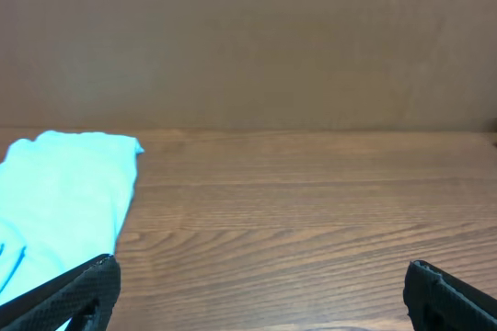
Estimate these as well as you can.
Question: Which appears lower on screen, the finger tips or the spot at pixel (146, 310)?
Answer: The spot at pixel (146, 310) is lower in the picture.

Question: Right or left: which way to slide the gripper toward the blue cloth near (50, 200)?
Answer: I'd say left.

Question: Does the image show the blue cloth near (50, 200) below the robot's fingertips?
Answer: No.

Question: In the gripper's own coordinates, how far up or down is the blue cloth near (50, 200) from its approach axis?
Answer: Go 0.129 m down.

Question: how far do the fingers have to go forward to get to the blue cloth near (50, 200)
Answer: The blue cloth near (50, 200): 0.241 m.

